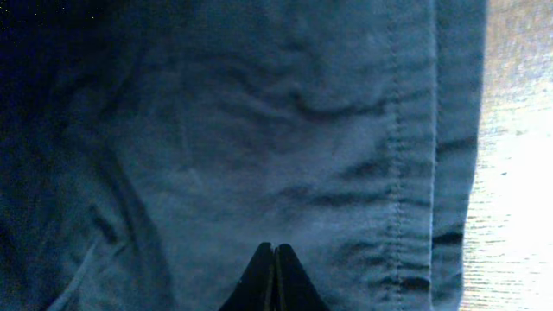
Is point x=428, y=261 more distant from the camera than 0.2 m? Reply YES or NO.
NO
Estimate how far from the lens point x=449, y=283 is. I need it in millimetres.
110 mm
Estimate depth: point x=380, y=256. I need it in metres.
0.114 m
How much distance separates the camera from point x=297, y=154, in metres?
0.113 m
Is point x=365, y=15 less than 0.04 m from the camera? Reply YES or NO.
NO
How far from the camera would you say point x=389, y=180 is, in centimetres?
10.3 cm
